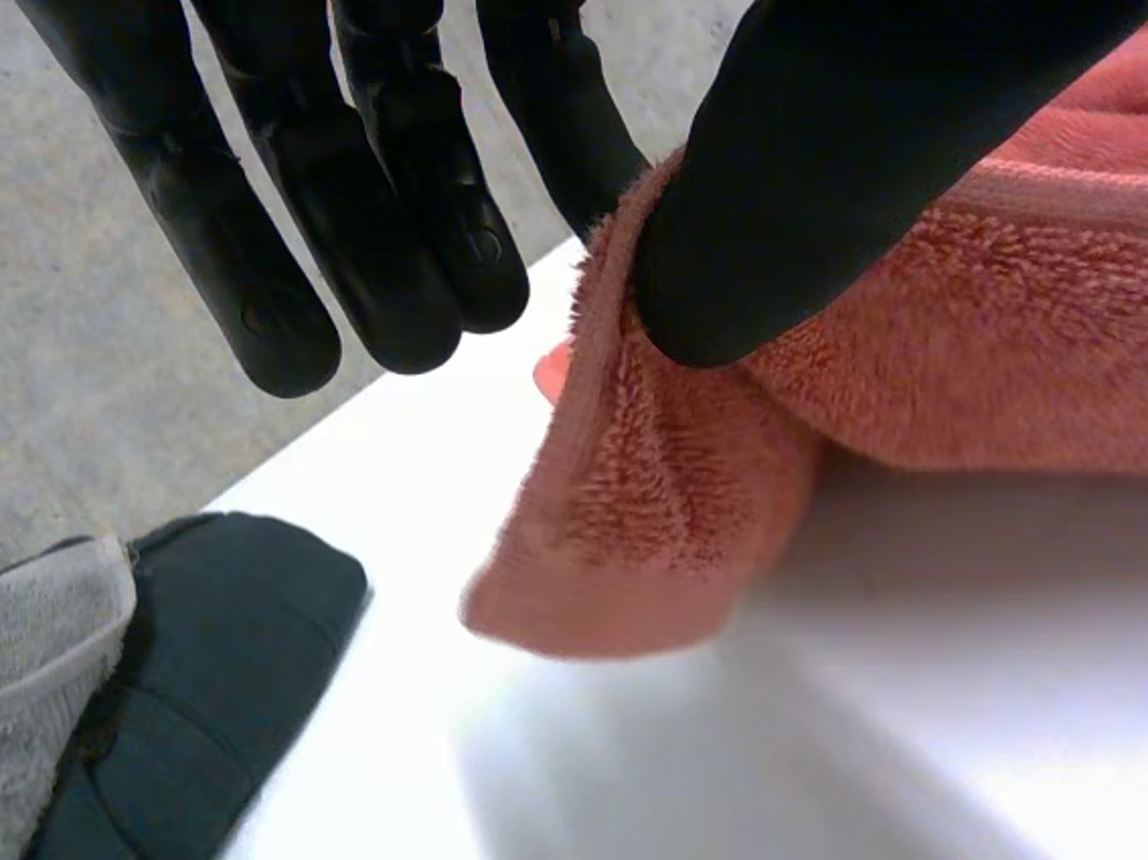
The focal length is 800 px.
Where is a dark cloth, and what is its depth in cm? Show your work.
Position in the image: (250, 606)
Edge pixels: (114, 676), (294, 738)
Size in the image = sqrt((294 - 114)**2 + (738 - 676)**2) = 190 px
True size ~ 6.8 cm
Distance = focal length * true size / size in the image = 800 * 6.8 / 190 = 28.6 cm
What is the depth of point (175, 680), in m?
0.283
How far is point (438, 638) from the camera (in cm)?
30.2
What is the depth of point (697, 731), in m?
0.205
